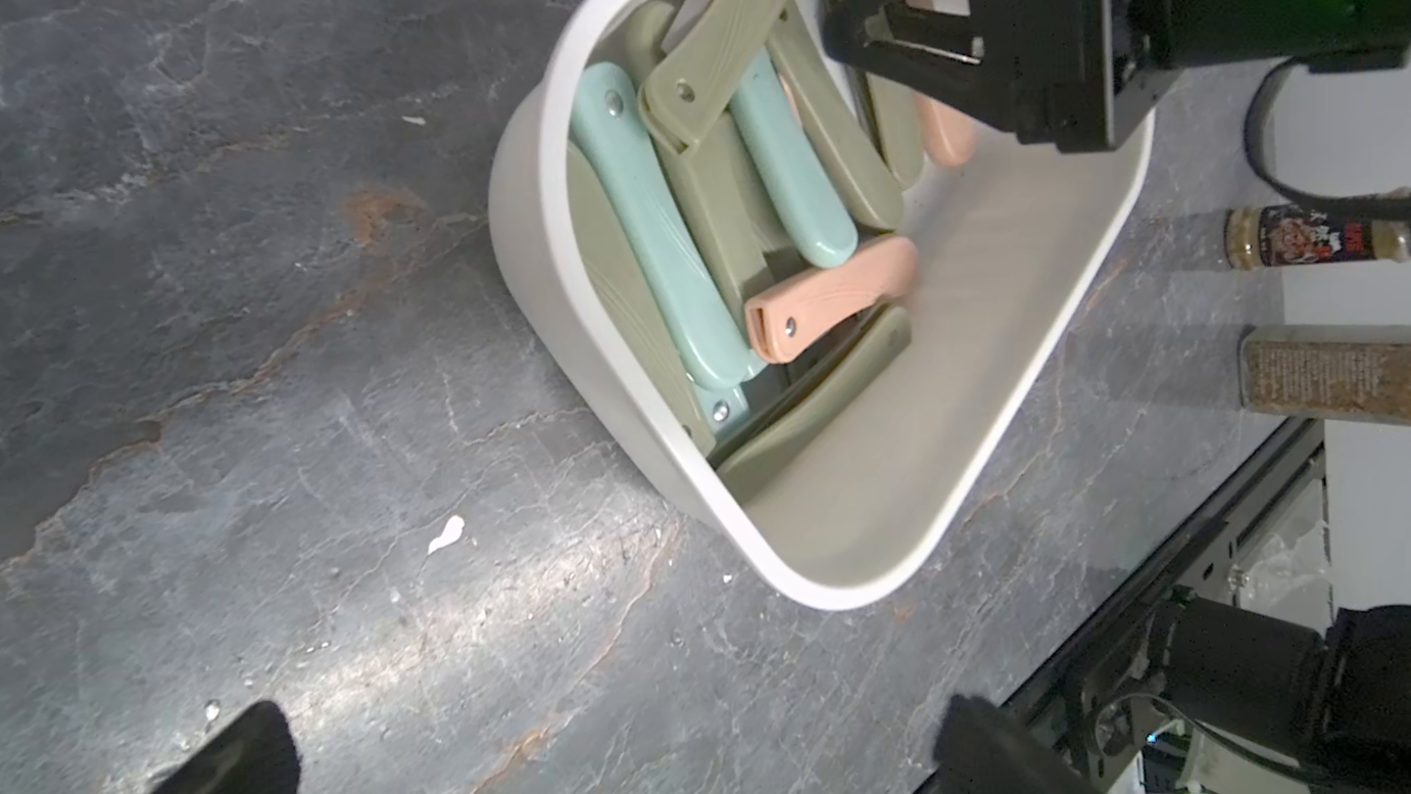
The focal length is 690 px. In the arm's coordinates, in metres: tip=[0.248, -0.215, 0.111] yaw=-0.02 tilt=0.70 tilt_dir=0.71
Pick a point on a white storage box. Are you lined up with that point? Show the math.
White storage box: pixel (1053, 315)
Spot straight below the gripper: (405, 536)
Error right in the image ≈ 0.194 m
Error up in the image ≈ 0.056 m
Image right, in the arm's axes = (cos(yaw), sin(yaw)) = (cos(-0.02), sin(-0.02)) = (1.000, -0.020)
Image up, in the arm's axes = (-sin(yaw), cos(yaw)) = (0.020, 1.000)
Move = error right × image right + error up × image up = 0.194 × (1.000, -0.020) + 0.056 × (0.020, 1.000) = (0.195, 0.052) m
Goal = tip + move = (0.248, -0.215) + (0.195, 0.052) = (0.443, -0.163) m
Distance to move = √(0.195² + 0.052²) = 0.202 m
Lined up (within 0.02 m)? 0.202 ≥ 0.02, so no
